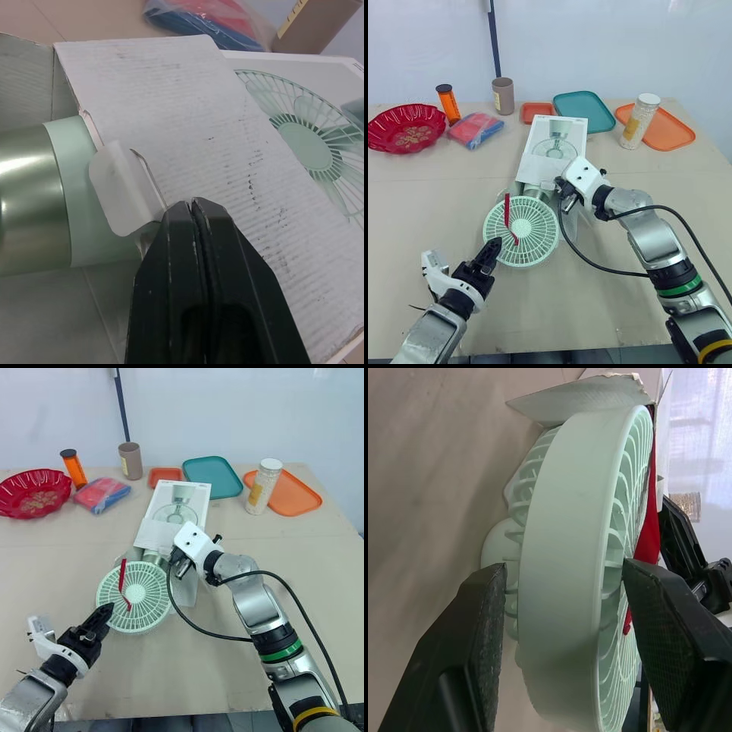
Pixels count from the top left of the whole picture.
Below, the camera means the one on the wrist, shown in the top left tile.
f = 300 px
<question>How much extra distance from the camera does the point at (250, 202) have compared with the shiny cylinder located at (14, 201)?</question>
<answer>Approximately 1.0 in</answer>
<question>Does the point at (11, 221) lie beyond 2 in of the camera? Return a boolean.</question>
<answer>True</answer>
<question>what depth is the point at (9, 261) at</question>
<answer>Approximately 3.4 in</answer>
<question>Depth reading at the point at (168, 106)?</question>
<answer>Approximately 4.7 in</answer>
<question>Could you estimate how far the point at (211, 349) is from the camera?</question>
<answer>Approximately 2.5 in</answer>
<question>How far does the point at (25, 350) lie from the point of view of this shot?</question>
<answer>Approximately 4.5 in</answer>
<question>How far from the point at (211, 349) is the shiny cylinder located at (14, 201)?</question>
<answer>Approximately 2.6 in</answer>
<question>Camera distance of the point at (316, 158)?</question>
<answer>Approximately 5.5 in</answer>
